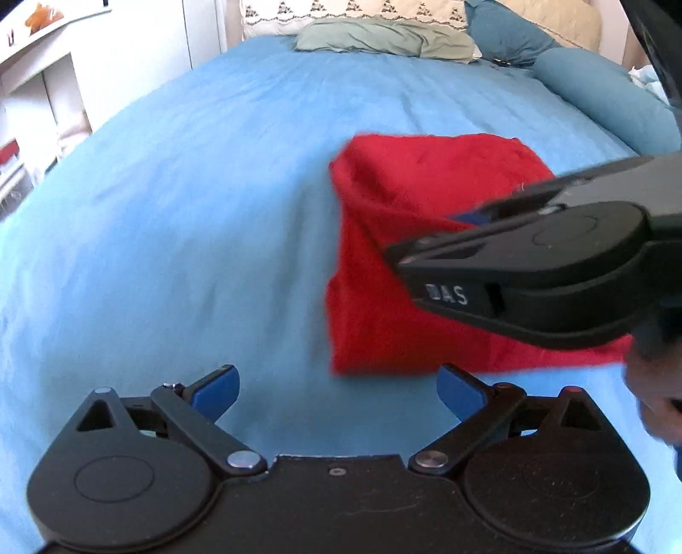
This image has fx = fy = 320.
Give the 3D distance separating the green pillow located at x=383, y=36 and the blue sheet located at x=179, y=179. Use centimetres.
Roughly 95.0 cm.

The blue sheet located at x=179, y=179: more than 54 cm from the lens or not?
Nope.

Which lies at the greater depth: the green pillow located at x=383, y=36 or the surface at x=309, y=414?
The green pillow located at x=383, y=36.

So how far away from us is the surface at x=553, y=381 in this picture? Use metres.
Roughly 0.154 m.

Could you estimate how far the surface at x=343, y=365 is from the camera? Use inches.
Roughly 6.2 in.

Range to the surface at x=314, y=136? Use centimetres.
Roughly 33.1 cm.

